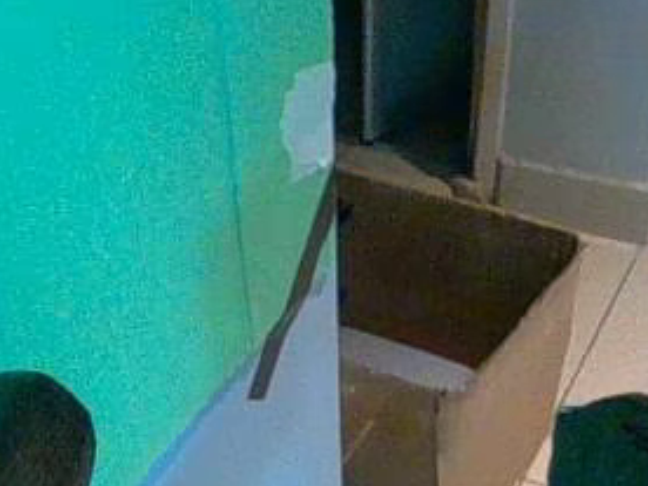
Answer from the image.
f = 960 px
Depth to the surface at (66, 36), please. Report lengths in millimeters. Roughly 244 millimetres from the viewpoint.
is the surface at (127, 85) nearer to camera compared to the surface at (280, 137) yep
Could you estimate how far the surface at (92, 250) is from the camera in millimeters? 272 millimetres.
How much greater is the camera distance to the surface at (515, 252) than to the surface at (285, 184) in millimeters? Something like 612 millimetres.
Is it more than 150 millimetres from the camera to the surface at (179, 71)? yep
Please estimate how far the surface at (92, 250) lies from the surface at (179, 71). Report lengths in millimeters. I get 63 millimetres.
